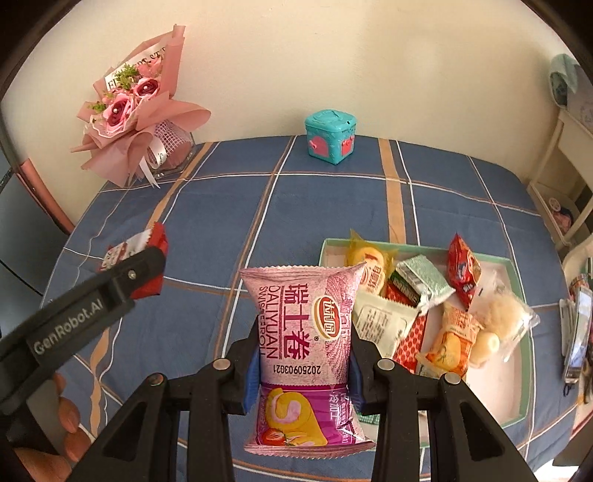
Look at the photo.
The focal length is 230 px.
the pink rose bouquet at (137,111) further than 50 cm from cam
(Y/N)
N
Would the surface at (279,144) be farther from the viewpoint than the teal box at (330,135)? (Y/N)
Y
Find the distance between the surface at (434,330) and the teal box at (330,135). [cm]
about 33.9 cm
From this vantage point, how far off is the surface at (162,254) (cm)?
about 12.9 cm
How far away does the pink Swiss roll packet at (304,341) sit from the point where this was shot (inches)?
about 3.4 in
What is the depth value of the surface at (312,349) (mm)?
about 85 mm
